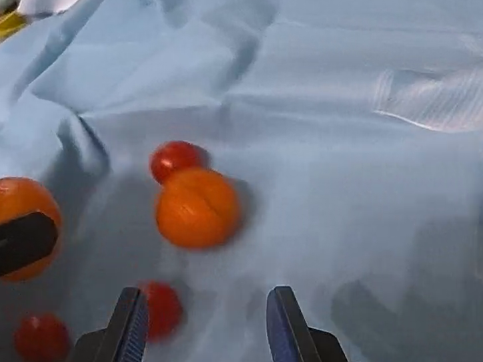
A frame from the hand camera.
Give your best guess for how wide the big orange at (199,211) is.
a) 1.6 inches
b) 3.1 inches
a) 1.6 inches
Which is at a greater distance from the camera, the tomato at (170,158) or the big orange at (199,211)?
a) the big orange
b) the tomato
b) the tomato
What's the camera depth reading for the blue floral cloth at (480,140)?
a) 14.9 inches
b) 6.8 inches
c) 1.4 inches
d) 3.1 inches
b) 6.8 inches
